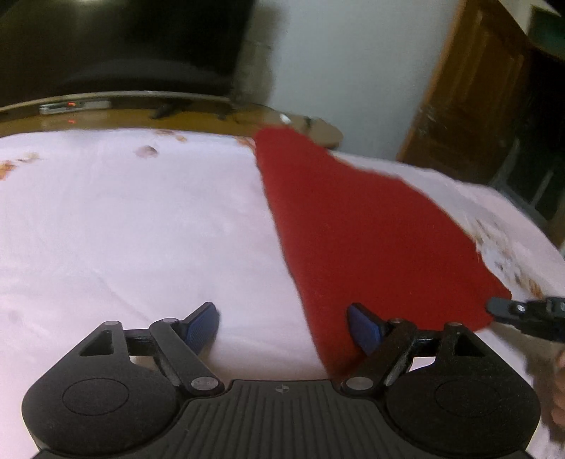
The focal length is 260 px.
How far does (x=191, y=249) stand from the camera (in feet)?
0.640

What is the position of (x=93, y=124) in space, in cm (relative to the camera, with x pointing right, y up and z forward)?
(-54.9, 34.4, 55.5)

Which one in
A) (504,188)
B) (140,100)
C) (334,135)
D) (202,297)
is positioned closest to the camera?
(202,297)

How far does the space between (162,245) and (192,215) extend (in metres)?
0.048

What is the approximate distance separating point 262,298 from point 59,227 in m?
0.181

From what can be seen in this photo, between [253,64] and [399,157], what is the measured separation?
3.051 ft

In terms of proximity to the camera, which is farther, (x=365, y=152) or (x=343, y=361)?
(x=365, y=152)

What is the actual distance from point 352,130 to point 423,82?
53.0cm

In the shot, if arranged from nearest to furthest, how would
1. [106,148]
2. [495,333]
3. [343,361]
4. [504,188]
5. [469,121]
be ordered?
[343,361] → [495,333] → [106,148] → [469,121] → [504,188]

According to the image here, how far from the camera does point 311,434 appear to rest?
4.5 centimetres

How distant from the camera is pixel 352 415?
51mm

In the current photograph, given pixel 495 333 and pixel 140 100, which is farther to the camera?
pixel 140 100

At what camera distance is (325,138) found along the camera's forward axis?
0.925 meters

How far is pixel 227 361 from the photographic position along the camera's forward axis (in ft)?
0.446

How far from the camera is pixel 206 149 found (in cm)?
34.4

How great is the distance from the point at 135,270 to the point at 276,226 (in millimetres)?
126

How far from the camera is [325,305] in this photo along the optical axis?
165 millimetres

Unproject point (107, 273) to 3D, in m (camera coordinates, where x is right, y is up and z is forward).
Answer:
(-0.120, -0.020, 0.151)

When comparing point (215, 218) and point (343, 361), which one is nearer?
point (343, 361)

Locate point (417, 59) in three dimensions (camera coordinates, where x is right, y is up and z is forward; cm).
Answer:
(69.9, 97.4, 100.5)

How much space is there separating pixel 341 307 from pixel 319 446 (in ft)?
0.409

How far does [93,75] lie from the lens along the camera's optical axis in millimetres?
534

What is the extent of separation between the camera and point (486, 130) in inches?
47.63
